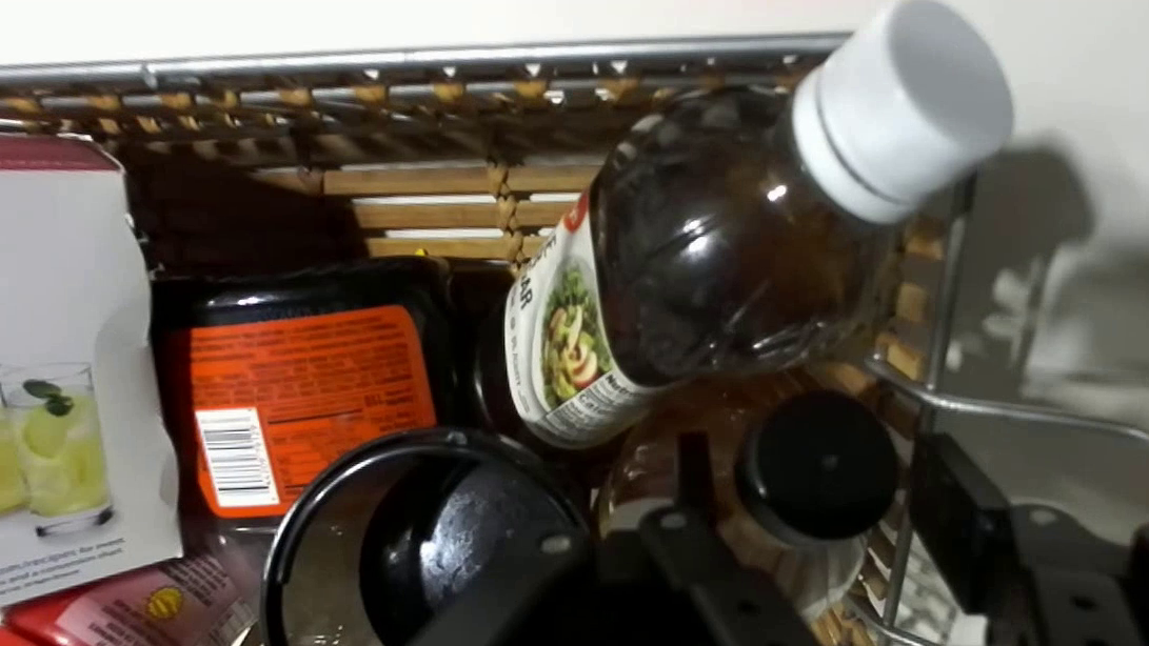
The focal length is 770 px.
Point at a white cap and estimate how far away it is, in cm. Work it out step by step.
Location: (900, 108)
Edge pixels: (848, 40), (950, 180)
Span in pixels = sqrt((950 - 848)^2 + (180 - 40)^2) = 173 px
Actual span ≈ 2.7 cm
Depth = focal length * actual span / span in pixels = 770 * 2.7 / 173 = 12.0 cm
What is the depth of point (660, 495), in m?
0.182
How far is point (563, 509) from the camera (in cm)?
19.0
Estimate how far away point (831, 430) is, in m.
0.142
